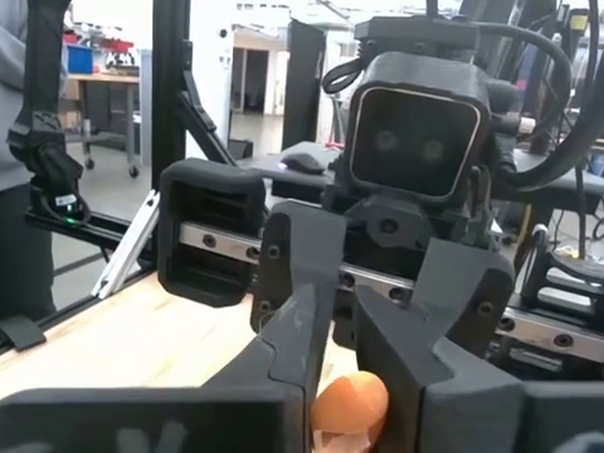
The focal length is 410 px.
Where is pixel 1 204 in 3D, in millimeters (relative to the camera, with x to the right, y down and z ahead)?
(-512, -37, 683)

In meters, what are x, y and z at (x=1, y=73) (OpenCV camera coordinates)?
(-0.470, -0.240, 0.628)

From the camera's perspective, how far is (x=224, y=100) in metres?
4.105

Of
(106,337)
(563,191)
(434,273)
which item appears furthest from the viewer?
(563,191)

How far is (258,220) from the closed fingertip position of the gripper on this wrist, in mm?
71

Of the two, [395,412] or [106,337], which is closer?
[395,412]

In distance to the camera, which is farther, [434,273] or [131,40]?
[131,40]

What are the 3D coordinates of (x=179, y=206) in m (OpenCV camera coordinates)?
(-0.053, -0.008, 0.177)

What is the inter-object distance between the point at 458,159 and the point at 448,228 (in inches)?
1.11

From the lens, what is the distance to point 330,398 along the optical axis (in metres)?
0.074

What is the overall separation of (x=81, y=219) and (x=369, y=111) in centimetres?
60.4

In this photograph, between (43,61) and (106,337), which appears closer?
(106,337)

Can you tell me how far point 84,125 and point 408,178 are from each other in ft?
16.306

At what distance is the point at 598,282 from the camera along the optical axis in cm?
14.8

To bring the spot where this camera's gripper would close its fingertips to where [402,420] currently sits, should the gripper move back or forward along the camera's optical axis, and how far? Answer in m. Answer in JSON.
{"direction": "back", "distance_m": 0.041}

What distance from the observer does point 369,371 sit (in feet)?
0.281

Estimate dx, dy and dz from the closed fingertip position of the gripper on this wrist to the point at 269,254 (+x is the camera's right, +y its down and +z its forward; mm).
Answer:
(-20, -8, 42)

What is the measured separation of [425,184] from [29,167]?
2.074ft

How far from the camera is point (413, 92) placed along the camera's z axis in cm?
15.1

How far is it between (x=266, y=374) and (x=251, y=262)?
11.3 centimetres

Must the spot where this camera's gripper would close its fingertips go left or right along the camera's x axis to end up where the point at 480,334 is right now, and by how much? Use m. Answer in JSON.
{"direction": "right", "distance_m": 0.054}

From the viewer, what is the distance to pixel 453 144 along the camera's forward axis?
15.4 cm

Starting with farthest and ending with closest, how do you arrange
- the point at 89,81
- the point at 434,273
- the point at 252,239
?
the point at 89,81 → the point at 252,239 → the point at 434,273

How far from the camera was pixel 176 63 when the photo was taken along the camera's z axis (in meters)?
0.474

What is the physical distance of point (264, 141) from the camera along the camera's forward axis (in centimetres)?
495.0

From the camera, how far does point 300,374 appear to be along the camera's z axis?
0.062 m

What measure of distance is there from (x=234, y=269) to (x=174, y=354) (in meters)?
0.255
